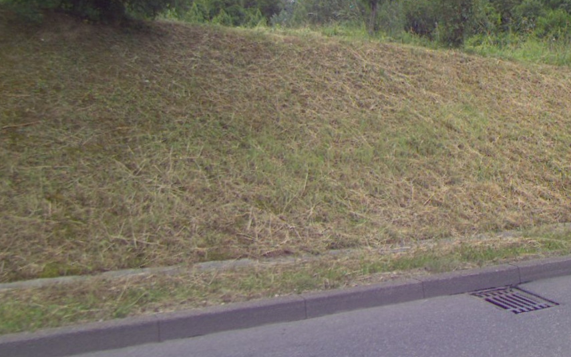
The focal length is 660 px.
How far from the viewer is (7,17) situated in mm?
8442

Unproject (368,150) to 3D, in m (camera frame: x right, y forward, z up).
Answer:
(1.01, 7.95, 0.32)

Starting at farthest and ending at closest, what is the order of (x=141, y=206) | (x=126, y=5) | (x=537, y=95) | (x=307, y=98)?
(x=537, y=95), (x=126, y=5), (x=307, y=98), (x=141, y=206)

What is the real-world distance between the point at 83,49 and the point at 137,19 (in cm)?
118

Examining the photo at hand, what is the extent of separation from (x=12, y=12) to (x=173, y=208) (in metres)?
3.90

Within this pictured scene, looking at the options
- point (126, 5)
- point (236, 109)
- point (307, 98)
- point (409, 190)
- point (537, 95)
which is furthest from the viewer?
point (537, 95)

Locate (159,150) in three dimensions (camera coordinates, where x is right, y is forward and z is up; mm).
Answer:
(-1303, 7147, 299)

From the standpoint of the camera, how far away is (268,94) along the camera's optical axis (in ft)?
28.2

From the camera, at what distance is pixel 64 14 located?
8748 millimetres

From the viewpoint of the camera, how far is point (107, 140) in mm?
7053

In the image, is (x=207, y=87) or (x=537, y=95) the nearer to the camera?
(x=207, y=87)

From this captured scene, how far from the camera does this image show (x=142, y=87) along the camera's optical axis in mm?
8018

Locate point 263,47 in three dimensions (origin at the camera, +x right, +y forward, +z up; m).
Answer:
(-0.32, 9.55, 1.84)

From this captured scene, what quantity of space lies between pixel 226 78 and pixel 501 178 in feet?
12.4

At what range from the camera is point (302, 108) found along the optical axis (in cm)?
845

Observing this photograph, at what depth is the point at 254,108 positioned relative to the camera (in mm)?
8200

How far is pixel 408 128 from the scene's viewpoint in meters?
8.62

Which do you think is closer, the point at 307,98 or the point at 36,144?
the point at 36,144

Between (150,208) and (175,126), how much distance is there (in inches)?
57.9

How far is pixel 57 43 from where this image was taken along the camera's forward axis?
27.3 feet

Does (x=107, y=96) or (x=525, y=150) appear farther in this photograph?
(x=525, y=150)

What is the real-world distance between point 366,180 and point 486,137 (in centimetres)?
255

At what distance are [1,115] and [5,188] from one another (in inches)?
42.4
